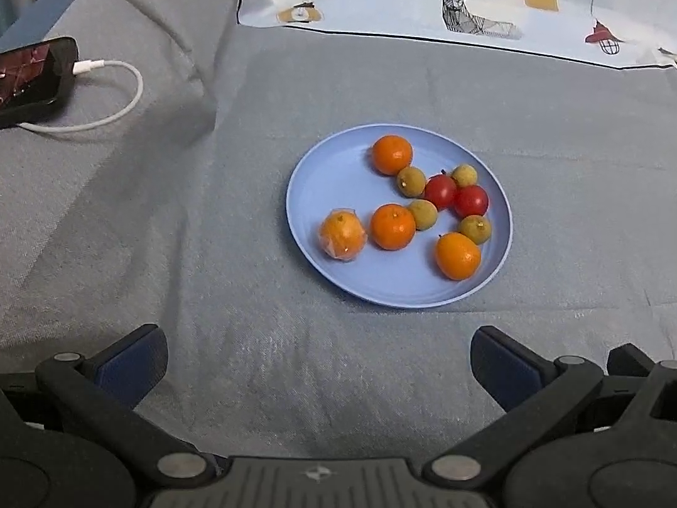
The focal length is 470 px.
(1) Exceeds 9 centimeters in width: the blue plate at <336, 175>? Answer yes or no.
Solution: Yes.
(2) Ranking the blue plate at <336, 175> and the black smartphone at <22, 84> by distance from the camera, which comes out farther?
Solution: The blue plate.
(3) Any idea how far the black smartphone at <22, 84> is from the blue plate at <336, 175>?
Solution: 27.5 centimeters.
